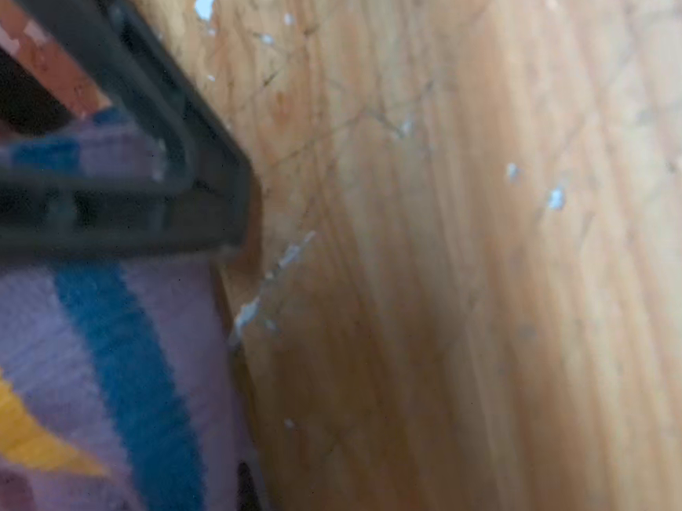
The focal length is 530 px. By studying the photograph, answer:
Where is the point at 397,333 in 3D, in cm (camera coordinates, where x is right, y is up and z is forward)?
(0.8, -1.1, 9.4)

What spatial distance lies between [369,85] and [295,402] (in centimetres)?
5.6

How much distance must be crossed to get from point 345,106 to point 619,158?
3.6 cm

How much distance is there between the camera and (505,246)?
0.280 ft

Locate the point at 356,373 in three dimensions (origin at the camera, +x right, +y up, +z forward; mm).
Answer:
(1, -19, 98)

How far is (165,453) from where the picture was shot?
0.069 m

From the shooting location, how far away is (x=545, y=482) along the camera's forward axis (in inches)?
3.66

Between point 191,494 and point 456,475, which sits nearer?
point 191,494

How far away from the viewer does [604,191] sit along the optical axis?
0.080 m

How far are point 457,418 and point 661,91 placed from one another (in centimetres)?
5.1

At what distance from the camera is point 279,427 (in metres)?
0.106

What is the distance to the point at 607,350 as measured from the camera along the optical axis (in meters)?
0.085

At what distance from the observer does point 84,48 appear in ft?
0.207

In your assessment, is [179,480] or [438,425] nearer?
[179,480]

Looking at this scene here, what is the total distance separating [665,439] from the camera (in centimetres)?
8.7

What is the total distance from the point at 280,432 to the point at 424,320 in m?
0.036
